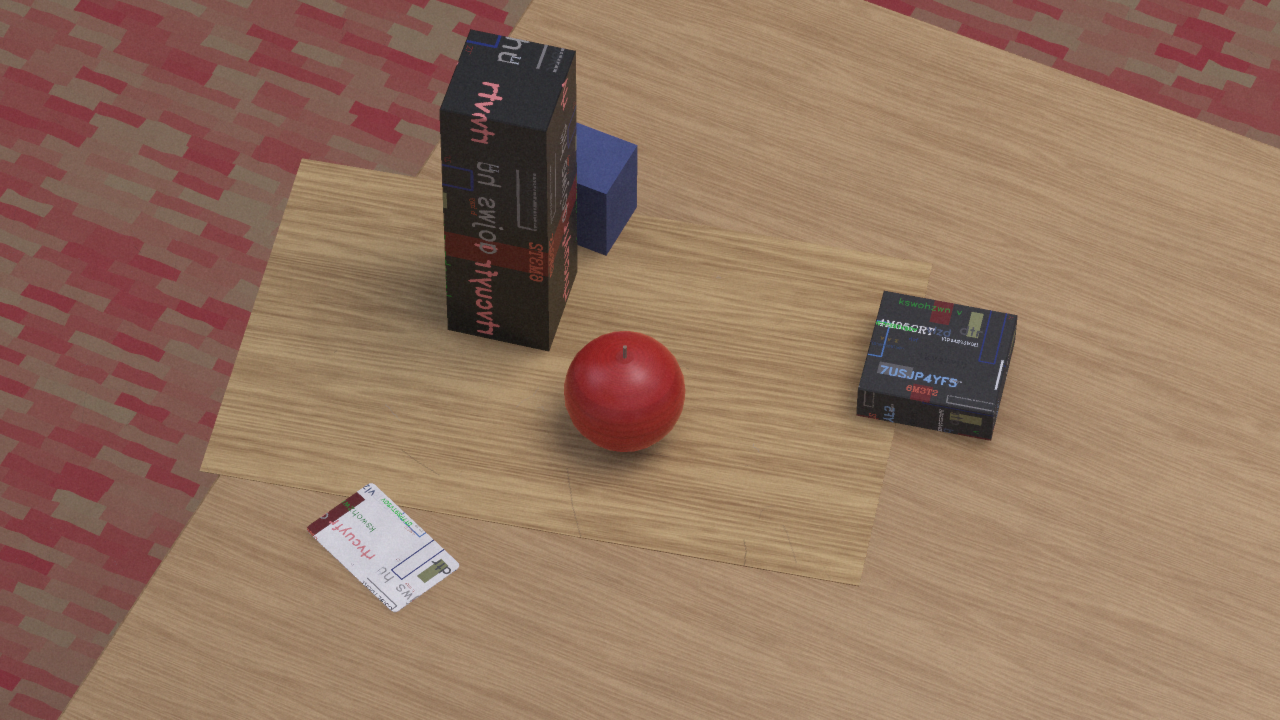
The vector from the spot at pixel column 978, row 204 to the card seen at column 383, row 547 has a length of 0.47 meters.
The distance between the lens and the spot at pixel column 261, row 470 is 3.27 meters.
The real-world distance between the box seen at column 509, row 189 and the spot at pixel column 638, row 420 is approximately 0.16 meters.
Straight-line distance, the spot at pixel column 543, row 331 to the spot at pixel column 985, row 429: 0.29 meters.
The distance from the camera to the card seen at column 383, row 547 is 3.24 meters.
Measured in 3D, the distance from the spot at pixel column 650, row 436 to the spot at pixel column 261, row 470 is 0.24 meters.
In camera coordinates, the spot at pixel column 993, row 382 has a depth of 3.28 meters.
